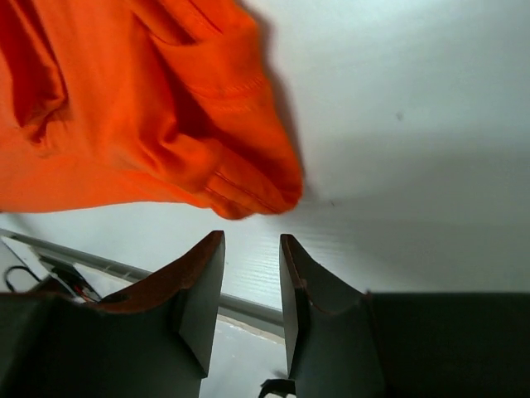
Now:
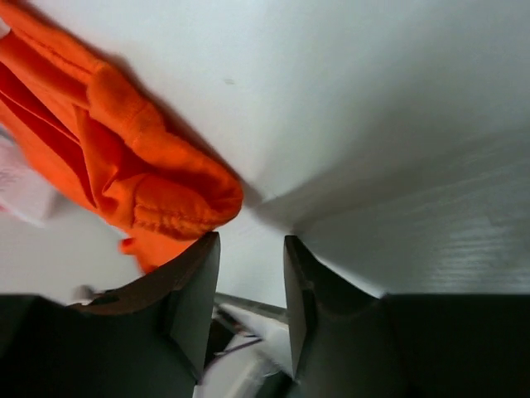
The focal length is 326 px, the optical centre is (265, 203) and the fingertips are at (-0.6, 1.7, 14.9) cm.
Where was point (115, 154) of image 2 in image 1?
[170, 100]
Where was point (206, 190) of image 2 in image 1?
[274, 177]
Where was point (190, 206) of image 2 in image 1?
[266, 191]
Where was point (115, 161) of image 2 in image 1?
[171, 108]
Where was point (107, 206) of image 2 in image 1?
[167, 159]
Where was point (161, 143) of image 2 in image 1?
[265, 122]
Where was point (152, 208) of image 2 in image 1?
[232, 182]
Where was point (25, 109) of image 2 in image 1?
out of view
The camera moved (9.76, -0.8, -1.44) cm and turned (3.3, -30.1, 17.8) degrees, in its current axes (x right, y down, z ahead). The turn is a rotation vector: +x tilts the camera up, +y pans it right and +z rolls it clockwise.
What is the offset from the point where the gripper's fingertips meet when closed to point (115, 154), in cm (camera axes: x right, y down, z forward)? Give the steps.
Match in image 1: (170, 100)
Lens distortion: small
Without the rotation = (170, 100) rotated by (-3.3, 30.1, -17.8) degrees = (320, 129)
Parallax in x = 320 - 115 = 205 px
Pixels from centre = 320 - 265 = 55 px
Depth = (focal length × move right - pixels from centre × move ahead) / parallax = (326 × 9.76 - 55 × (-1.44)) / 205 = (3181.76 - (-79.2)) / 205 = 3260.96 / 205 = 15.9 cm
Right of the camera = (x - centre x) × depth / focal length = (115 - 265) × 15.9 / 326 = -7.3 cm
Down from the camera = (y - centre y) × depth / focal length = (154 - 203) × 15.9 / 326 = -2.4 cm
From the fingertips = (right, down, depth) - fingertips = (-7.3, -2.4, 15.9) - (-0.6, 1.7, 14.9) = (-6.7, -4.1, 1.0) cm
Between the fingers? no
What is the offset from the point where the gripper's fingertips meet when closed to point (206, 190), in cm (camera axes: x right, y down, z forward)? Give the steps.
Match in image 1: (274, 177)
Lens distortion: small
Without the rotation = (274, 177) rotated by (-3.3, 30.1, -17.8) degrees = (455, 162)
Parallax in x = 455 - 206 = 249 px
Pixels from centre = 455 - 265 = 190 px
Depth = (focal length × move right - pixels from centre × move ahead) / parallax = (326 × 9.76 - 190 × (-1.44)) / 249 = (3181.76 - (-273.6)) / 249 = 3455.36 / 249 = 13.9 cm
Right of the camera = (x - centre x) × depth / focal length = (206 - 265) × 13.9 / 326 = -2.5 cm
Down from the camera = (y - centre y) × depth / focal length = (190 - 203) × 13.9 / 326 = -0.6 cm
From the fingertips = (right, down, depth) - fingertips = (-2.5, -0.6, 13.9) - (-0.6, 1.7, 14.9) = (-1.9, -2.3, -1.0) cm
Between the fingers? no
